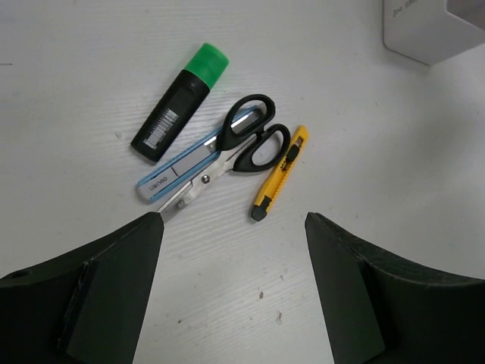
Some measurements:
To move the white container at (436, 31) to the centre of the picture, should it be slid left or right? Left
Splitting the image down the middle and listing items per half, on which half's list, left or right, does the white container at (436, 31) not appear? Left
